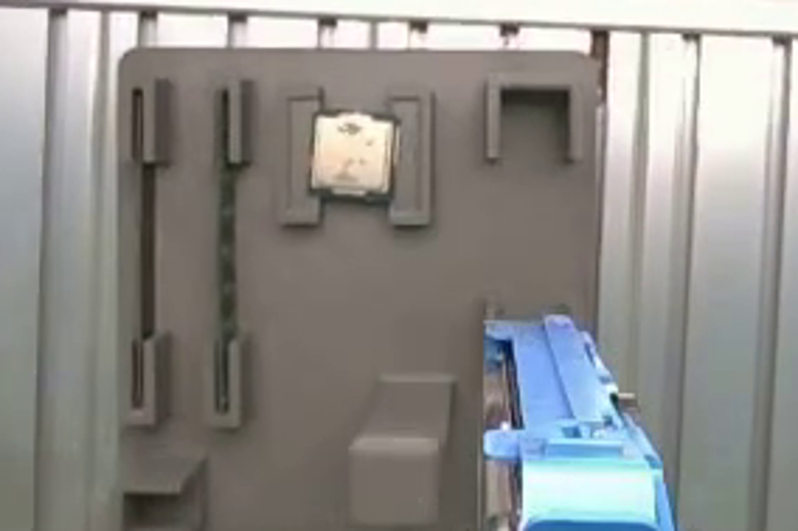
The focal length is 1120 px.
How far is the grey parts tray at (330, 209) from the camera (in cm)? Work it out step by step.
Actual span ≈ 20.0 cm
Edge pixels: (122, 297), (594, 297)
Span in the image = 594 − 122 = 472 px
Distance = focal length × actual span ÷ span in the image = 1120 × 20.0 ÷ 472 = 47.5 cm
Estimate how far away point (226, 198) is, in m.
0.465
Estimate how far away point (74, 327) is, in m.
0.488
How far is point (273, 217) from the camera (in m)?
0.478
